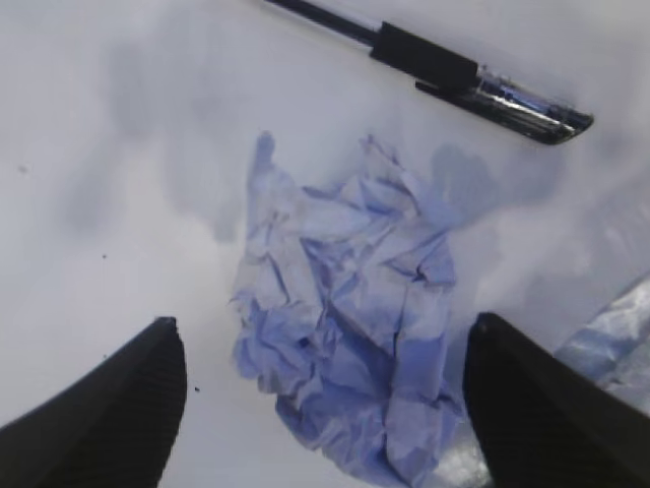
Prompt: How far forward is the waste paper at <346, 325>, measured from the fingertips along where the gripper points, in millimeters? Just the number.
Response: 8

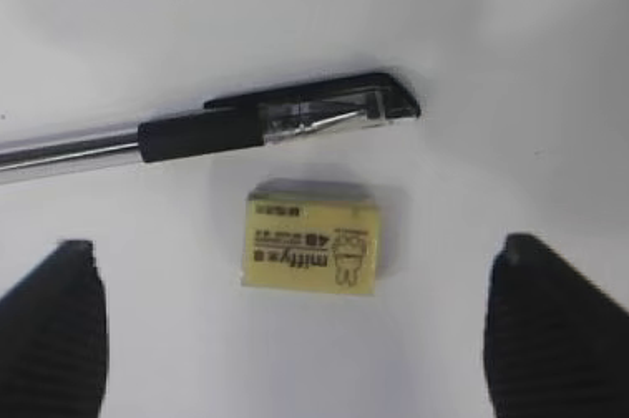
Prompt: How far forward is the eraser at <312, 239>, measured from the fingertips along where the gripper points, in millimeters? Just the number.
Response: 62

